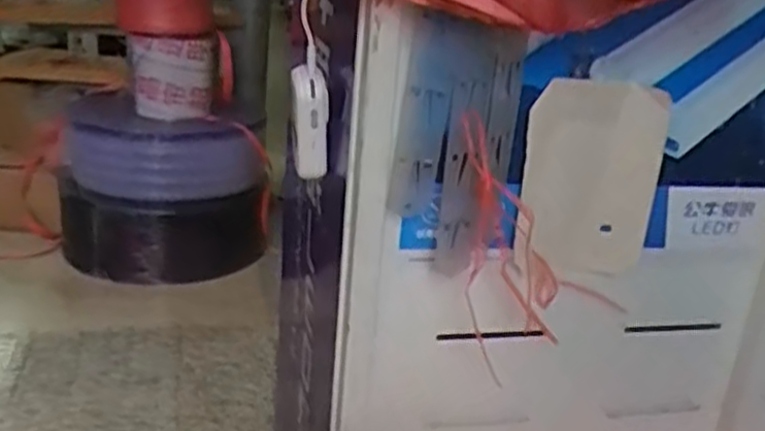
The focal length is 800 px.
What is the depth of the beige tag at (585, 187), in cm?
57.0
